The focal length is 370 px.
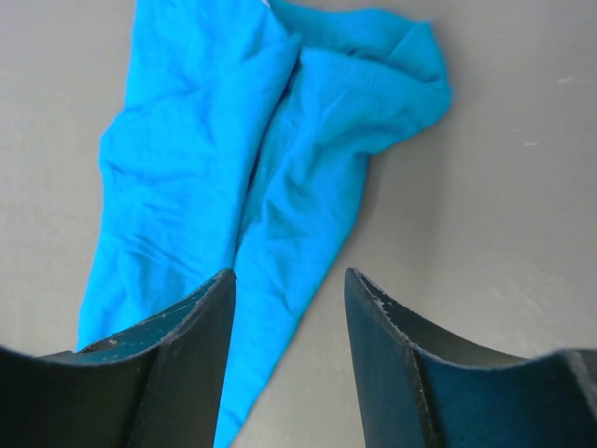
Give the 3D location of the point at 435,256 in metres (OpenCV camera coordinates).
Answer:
(0.070, 0.015, 0.187)

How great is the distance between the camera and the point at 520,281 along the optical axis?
0.565 ft

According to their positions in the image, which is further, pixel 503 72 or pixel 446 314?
pixel 446 314

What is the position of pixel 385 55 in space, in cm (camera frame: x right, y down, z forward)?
(4.1, -8.1, 17.1)

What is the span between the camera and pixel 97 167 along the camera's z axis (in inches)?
10.92

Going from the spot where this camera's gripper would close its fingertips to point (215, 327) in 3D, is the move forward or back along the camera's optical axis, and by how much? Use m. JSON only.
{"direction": "back", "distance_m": 0.041}

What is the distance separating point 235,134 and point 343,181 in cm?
6.4

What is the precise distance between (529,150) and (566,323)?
81mm

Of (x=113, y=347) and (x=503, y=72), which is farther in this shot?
(x=503, y=72)

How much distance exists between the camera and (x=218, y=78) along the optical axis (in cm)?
19.8

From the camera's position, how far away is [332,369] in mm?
215

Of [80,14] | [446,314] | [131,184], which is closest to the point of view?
[446,314]

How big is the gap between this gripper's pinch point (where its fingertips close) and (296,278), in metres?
0.061

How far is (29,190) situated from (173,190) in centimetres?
18.2

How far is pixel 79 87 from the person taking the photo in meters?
0.275

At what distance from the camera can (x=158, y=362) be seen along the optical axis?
0.064 metres

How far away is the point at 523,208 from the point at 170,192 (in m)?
0.193

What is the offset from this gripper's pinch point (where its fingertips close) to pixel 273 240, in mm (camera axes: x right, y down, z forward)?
(-10, -13, 59)

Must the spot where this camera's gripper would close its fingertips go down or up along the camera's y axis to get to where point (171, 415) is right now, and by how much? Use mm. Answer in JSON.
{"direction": "down", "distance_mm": 17}

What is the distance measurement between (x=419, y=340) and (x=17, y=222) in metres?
0.376

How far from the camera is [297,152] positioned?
188 millimetres

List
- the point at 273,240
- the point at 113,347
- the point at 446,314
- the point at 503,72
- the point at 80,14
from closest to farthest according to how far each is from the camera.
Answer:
the point at 113,347
the point at 503,72
the point at 446,314
the point at 273,240
the point at 80,14

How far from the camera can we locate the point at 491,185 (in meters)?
0.173

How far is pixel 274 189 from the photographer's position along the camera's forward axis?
19.8 centimetres

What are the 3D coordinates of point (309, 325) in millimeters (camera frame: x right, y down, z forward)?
(6, 59, 219)

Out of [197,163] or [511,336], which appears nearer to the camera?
[511,336]

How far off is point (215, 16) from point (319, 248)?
0.448ft
